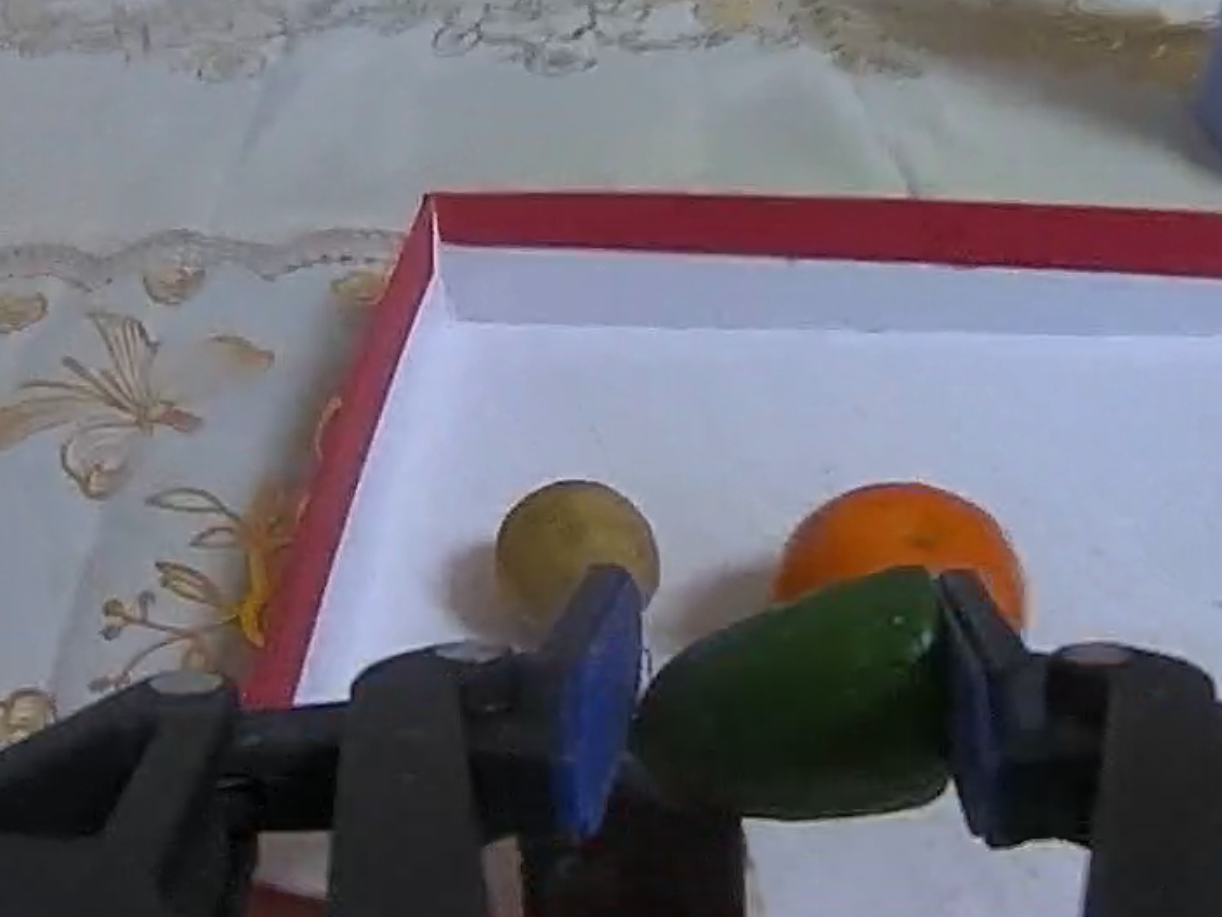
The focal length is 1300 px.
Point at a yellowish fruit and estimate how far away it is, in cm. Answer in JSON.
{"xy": [570, 528], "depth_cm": 21.3}
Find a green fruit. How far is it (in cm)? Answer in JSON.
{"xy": [811, 707], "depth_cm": 13.1}
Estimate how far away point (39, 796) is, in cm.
7.7
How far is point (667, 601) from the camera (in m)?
0.234
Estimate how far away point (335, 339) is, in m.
0.295
